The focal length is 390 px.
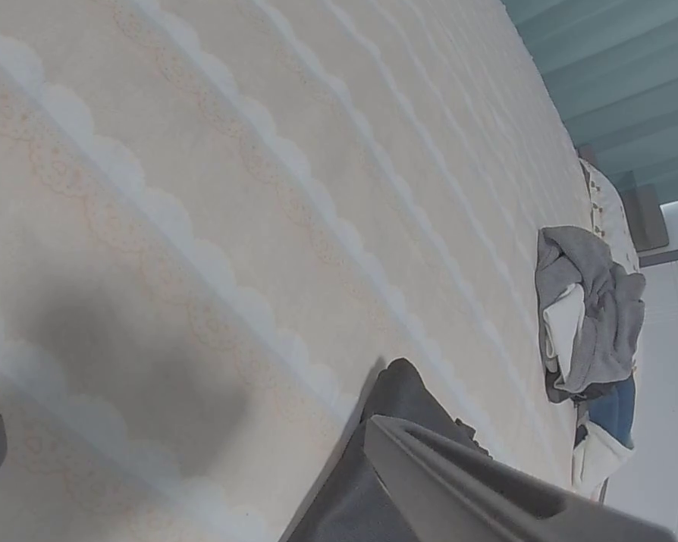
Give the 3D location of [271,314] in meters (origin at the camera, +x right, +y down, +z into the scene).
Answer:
(-0.030, 0.020, 0.181)

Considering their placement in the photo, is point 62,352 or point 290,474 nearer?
point 62,352

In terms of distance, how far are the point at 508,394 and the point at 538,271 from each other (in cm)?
20.2

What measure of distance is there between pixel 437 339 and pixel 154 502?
0.224m

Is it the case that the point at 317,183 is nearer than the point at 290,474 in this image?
No

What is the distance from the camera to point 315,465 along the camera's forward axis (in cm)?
19.3

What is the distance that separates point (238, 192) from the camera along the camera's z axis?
174 millimetres

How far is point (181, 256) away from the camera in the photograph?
14.7 centimetres

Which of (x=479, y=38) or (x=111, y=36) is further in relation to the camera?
(x=479, y=38)

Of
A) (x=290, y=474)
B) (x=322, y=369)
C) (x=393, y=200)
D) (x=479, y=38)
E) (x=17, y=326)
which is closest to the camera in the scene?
(x=17, y=326)

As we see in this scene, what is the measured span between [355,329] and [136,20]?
0.637 ft

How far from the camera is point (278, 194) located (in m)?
0.194

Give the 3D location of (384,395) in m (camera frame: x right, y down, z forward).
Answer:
(0.027, 0.067, 0.222)

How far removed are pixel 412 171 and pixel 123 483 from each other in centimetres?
27.4

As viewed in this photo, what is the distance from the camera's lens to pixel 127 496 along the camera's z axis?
11.8cm

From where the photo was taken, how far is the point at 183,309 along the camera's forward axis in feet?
0.477

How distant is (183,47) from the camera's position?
16.0 cm

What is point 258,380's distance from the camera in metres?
0.171

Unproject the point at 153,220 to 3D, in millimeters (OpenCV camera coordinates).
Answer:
(-70, -19, 139)

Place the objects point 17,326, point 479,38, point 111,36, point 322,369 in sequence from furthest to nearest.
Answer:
1. point 479,38
2. point 322,369
3. point 111,36
4. point 17,326

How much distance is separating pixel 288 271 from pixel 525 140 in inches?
24.34

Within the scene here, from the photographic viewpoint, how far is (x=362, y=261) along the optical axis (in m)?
0.240

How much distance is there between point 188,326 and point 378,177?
0.170 metres
